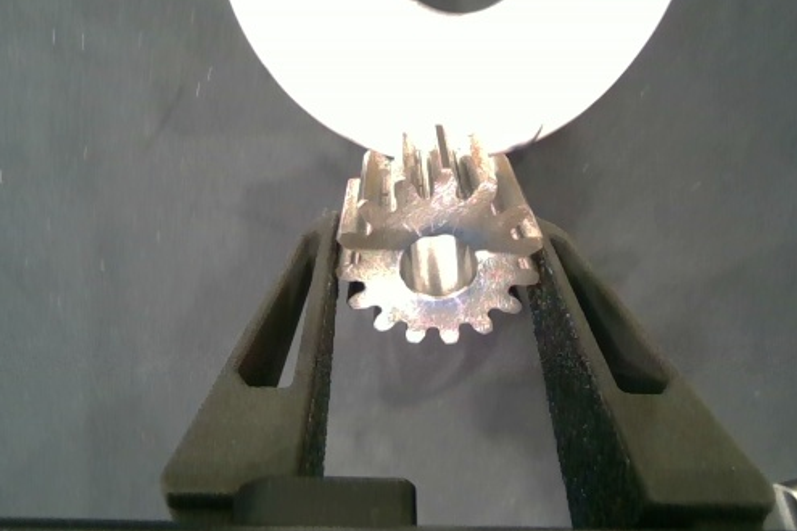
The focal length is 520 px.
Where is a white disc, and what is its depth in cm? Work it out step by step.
Position in the image: (355, 57)
Endpoints: (260, 57), (635, 57)
Apparent size = 635 - 260 = 375 px
Real size ≈ 12.0 cm
Depth = focal length · real size / apparent size = 520 · 12.0 / 375 = 16.6 cm
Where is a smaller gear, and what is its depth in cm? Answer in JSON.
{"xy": [427, 219], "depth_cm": 10.0}
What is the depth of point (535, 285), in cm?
11.1
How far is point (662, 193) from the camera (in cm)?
19.5
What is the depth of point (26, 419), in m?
0.215
